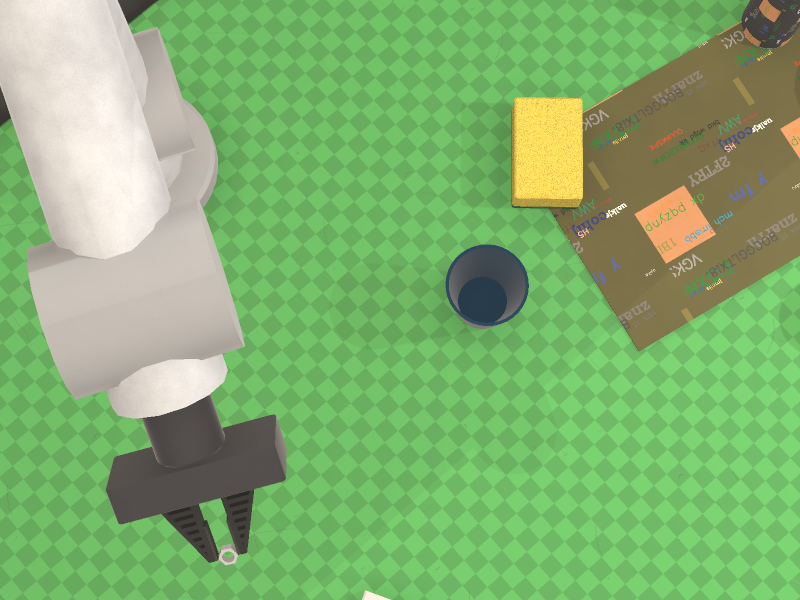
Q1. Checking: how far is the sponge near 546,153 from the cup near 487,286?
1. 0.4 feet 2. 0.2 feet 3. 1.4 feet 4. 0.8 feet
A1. 1.

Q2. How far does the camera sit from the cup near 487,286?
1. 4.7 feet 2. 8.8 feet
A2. 1.

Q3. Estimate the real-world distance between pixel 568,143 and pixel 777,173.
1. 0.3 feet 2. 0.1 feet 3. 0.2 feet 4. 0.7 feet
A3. 4.

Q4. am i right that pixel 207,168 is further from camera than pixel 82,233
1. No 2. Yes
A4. 2.

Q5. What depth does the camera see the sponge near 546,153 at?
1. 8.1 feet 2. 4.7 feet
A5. 2.

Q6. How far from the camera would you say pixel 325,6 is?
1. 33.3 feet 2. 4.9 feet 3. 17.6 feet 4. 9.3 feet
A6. 2.

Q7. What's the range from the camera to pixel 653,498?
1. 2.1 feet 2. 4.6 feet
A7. 2.

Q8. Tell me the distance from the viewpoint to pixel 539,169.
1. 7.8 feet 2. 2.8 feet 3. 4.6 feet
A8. 3.

